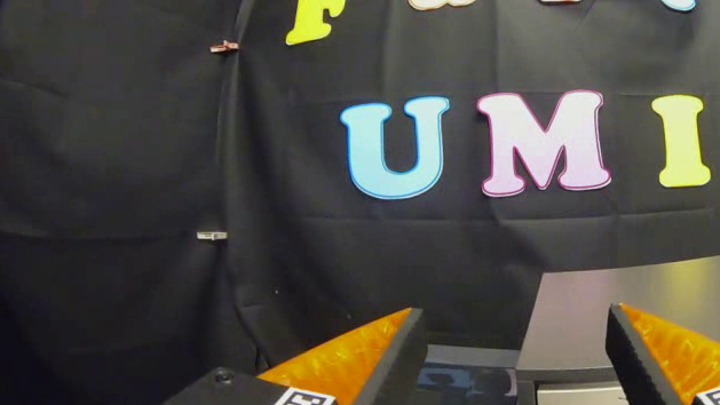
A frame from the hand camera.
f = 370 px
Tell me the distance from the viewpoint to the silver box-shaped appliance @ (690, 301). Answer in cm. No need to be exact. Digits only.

27

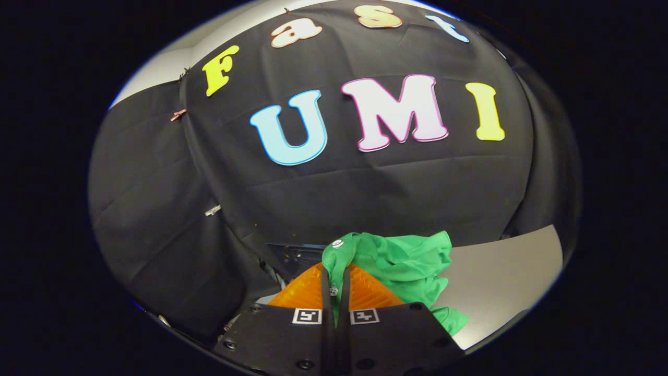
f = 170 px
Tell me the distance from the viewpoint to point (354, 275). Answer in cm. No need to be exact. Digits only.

11

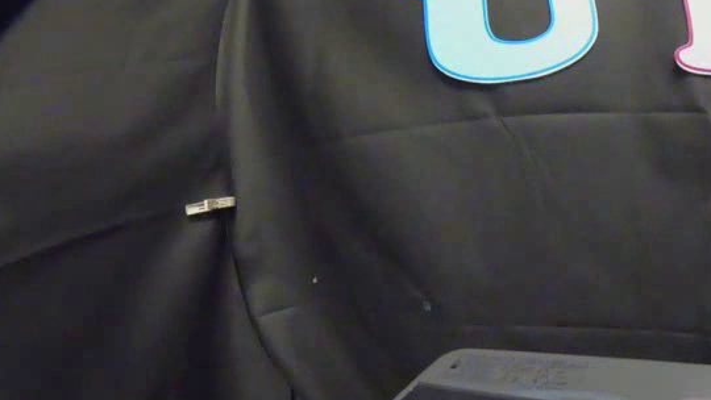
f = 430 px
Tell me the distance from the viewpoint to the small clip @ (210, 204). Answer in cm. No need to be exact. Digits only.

90

